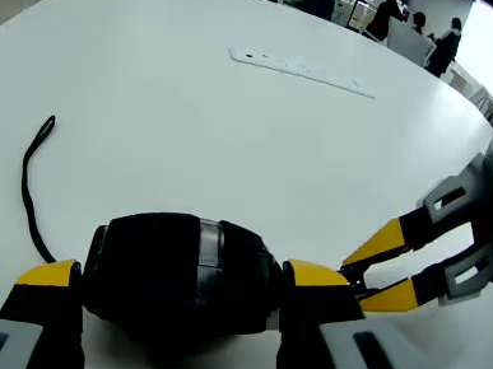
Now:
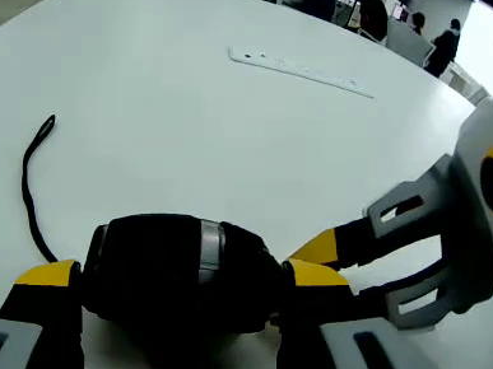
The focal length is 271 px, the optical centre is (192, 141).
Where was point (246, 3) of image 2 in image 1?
[247, 2]
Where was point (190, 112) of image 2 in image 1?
[191, 112]
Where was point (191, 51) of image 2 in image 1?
[192, 50]
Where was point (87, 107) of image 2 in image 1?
[87, 107]
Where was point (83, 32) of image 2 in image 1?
[84, 31]
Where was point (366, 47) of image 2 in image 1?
[367, 47]
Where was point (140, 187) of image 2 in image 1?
[141, 187]
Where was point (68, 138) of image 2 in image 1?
[67, 138]
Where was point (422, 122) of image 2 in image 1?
[423, 122]
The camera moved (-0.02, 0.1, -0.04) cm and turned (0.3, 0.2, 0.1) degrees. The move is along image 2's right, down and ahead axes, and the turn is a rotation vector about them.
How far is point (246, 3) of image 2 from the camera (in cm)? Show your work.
Match in image 1: (247, 2)
Lens distortion: too large to triangulate
Depth by eye ≈ 77.6 cm
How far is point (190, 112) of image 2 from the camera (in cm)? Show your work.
Match in image 1: (191, 112)
Lens distortion: small
With the camera's turn undone = (191, 112) rotated by (-0.3, -0.2, -0.1) degrees = (190, 113)
Disparity in y = 113 - 112 = 1 px, too small to triangulate
Depth by eye ≈ 28.5 cm
